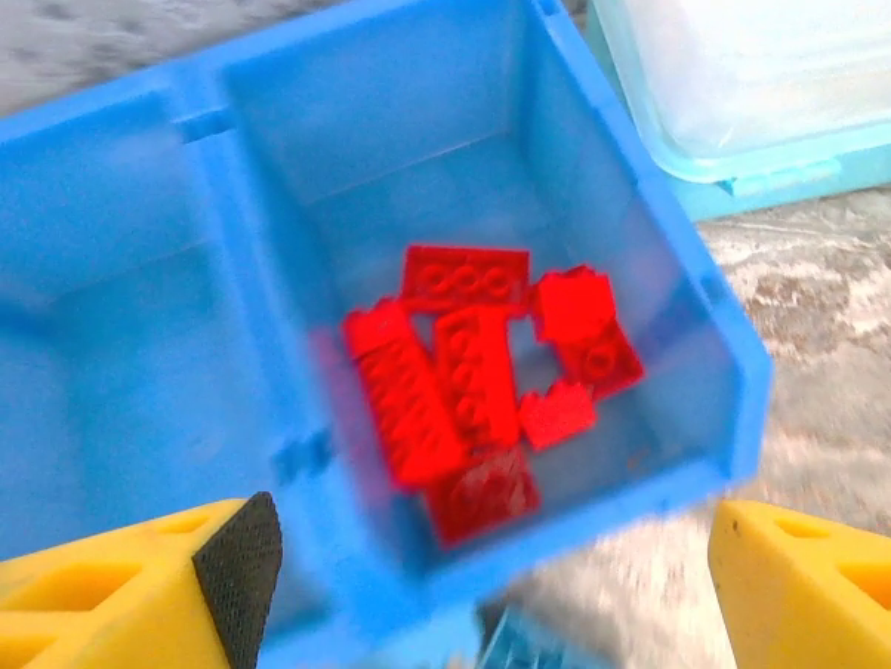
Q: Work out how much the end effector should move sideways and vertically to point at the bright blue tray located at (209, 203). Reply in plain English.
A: Depth aside, aligning with the bright blue tray located at (209, 203) needs a move of 10.2 centimetres to the left and 1.7 centimetres up.
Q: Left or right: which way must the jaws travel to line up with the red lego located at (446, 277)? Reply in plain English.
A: Relative to the gripper, the red lego located at (446, 277) is on the left.
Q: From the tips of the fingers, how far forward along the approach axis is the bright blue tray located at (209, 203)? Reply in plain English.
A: The axial distance from the jaws to the bright blue tray located at (209, 203) is 13.8 centimetres.
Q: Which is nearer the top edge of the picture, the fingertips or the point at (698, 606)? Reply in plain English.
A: The fingertips are closer to the top edge than the point at (698, 606).
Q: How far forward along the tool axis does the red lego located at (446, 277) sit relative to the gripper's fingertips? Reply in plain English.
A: Along the tool axis, the red lego located at (446, 277) sits beyond the tool tip by 20.2 centimetres.
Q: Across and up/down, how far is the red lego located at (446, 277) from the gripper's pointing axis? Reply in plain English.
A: The alignment correction needed for the red lego located at (446, 277) in the tool frame is 2.1 centimetres to the left and 3.7 centimetres down.
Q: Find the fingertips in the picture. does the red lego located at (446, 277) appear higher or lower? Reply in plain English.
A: The red lego located at (446, 277) is higher in the picture.
